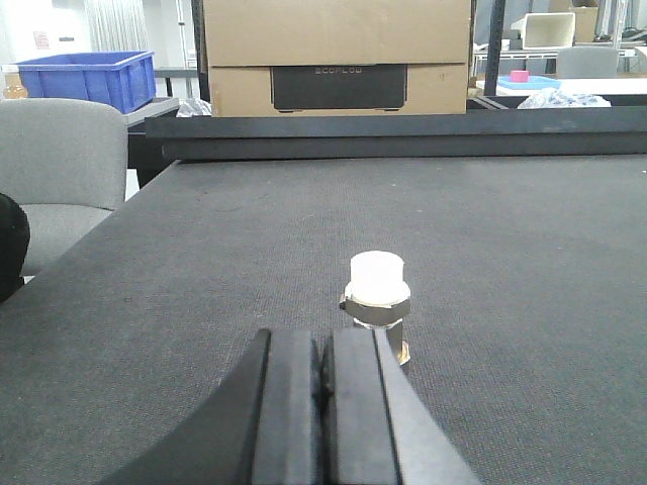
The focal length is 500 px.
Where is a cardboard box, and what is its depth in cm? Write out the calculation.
Position in the image: (340, 55)
Edges: (207, 58), (468, 58)
Span in pixels = 468 − 207 = 261 px
Actual span ≈ 44.7 cm
Distance from the camera = focal length × actual span / span in pixels = 500 × 44.7 / 261 = 85.6 cm
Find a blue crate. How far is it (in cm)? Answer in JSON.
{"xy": [90, 78], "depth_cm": 140.7}
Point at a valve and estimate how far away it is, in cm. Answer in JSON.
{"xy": [377, 298], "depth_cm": 30.2}
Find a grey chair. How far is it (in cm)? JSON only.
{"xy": [55, 161], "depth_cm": 114.0}
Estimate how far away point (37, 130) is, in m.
1.129
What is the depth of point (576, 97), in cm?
152.8
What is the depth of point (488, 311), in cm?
41.4
